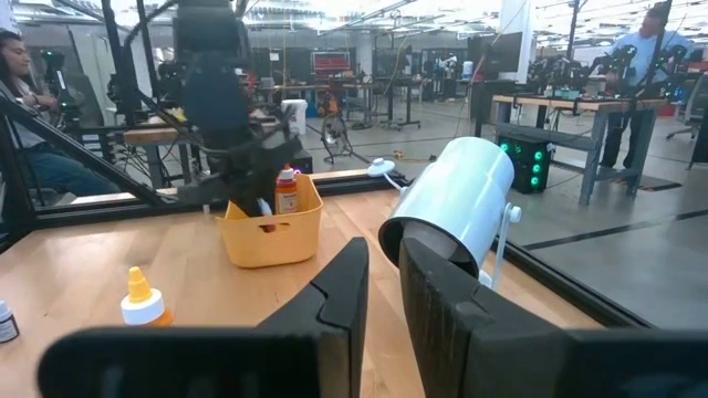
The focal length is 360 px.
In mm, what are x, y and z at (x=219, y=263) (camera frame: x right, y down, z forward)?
(-183, 91, 494)

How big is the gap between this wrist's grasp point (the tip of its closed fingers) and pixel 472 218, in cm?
25.4

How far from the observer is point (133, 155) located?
1797 millimetres

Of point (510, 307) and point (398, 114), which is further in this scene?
point (398, 114)

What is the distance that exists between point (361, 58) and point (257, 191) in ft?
13.896

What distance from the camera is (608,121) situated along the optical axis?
2.897 metres

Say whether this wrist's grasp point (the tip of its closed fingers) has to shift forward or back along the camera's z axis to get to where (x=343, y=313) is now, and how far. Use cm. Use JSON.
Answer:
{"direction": "back", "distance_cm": 4.7}

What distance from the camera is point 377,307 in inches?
15.46

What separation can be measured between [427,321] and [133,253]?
561 mm

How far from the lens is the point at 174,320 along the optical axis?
37.8 cm

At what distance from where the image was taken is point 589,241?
218.4 centimetres

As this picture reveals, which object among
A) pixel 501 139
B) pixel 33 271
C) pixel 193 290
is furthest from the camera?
pixel 501 139

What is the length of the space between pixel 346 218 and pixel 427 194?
29.3 centimetres

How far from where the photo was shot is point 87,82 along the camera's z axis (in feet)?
9.312

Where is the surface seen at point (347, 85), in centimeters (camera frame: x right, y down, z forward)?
(-5.6, -133.9, 431.8)

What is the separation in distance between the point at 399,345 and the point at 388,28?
4.508 meters

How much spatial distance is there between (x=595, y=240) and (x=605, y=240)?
2.33 inches

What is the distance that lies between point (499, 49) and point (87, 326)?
11.576 ft

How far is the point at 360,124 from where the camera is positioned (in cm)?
447.1

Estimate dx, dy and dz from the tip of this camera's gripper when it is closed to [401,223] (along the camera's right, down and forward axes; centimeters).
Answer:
(4.0, 0.9, 26.6)

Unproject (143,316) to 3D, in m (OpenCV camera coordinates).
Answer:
(-0.148, 0.084, 0.253)

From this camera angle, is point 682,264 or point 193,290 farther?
point 682,264

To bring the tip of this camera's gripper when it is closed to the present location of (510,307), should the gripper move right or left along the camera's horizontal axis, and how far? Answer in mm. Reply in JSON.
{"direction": "right", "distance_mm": 18}

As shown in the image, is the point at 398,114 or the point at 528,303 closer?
the point at 528,303

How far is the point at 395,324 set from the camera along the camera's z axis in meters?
0.366

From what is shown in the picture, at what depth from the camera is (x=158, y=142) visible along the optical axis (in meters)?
1.646

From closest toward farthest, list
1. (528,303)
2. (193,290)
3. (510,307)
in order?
(510,307) < (528,303) < (193,290)
